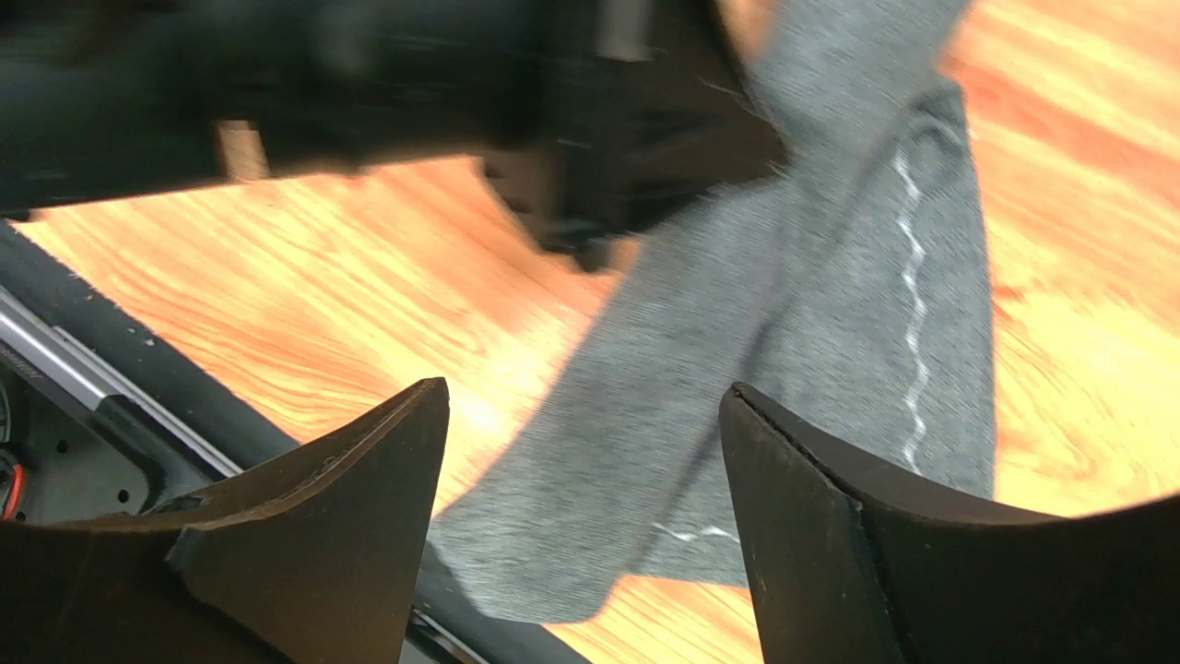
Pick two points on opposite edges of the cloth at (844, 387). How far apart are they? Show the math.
Real span ≈ 15.2 cm
Edge pixels: (641, 250), (991, 487)
Span in the image = √((991 − 641)² + (487 − 250)²) = 423 px
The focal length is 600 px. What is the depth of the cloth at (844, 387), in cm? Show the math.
Distance = focal length × real span ÷ span in the image = 600 × 15.2 ÷ 423 = 21.6 cm
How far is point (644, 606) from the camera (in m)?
0.234
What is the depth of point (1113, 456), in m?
0.206
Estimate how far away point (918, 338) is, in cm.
21.7
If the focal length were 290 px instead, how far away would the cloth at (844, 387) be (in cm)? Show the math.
Distance = focal length × real span ÷ span in the image = 290 × 15.2 ÷ 423 = 10.4 cm
